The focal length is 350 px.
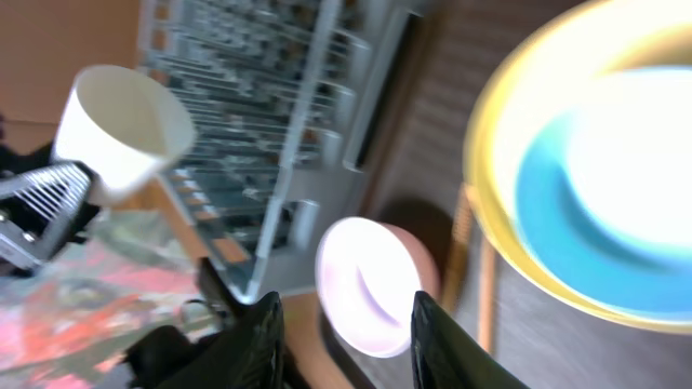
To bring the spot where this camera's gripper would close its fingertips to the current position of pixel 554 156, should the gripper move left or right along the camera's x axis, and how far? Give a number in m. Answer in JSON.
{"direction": "right", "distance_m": 0.136}

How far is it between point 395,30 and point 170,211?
2.425ft

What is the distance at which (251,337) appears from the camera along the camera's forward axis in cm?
7.3

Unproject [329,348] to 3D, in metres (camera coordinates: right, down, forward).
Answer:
(-0.016, 0.182, 0.409)

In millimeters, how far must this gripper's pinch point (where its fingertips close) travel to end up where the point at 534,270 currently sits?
198

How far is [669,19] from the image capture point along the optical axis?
0.620 feet

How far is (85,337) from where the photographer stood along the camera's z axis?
2.738 ft

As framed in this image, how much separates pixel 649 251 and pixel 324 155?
23.7cm

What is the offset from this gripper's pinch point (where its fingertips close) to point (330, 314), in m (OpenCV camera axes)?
(-0.012, 0.083, 0.242)

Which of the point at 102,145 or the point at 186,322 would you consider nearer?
the point at 102,145

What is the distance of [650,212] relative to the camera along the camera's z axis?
0.666 ft

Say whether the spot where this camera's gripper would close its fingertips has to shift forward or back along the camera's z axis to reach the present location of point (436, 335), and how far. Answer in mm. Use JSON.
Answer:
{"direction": "back", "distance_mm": 19}

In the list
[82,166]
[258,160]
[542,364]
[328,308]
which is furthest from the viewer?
[258,160]

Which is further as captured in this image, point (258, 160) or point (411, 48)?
point (258, 160)

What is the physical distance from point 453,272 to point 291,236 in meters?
0.16

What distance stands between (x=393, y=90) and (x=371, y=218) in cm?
12.7

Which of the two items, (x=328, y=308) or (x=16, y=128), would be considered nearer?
(x=328, y=308)

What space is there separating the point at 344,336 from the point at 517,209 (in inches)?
7.72

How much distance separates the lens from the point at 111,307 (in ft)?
2.82

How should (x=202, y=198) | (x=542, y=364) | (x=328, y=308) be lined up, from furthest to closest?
(x=202, y=198), (x=328, y=308), (x=542, y=364)

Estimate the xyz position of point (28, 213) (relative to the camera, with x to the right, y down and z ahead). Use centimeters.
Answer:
(-21.3, 1.4, 23.6)

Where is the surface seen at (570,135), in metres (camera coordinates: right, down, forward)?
(0.150, -0.038, 0.230)

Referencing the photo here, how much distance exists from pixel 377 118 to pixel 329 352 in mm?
274

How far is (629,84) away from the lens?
204 millimetres

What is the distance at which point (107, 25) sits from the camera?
70.1 cm

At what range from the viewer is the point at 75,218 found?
0.785 ft

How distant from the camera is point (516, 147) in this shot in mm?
254
